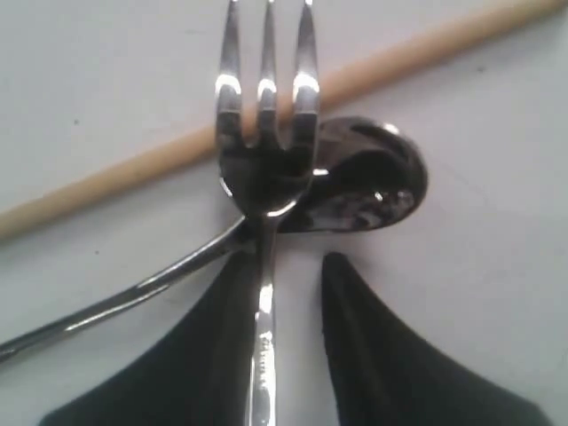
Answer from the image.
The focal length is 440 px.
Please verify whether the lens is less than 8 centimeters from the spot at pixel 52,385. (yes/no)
no
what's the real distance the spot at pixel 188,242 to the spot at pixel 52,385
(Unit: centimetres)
6.5 centimeters
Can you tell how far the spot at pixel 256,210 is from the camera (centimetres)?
11.3 centimeters
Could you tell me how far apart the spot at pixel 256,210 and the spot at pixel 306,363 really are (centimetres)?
5.7 centimeters
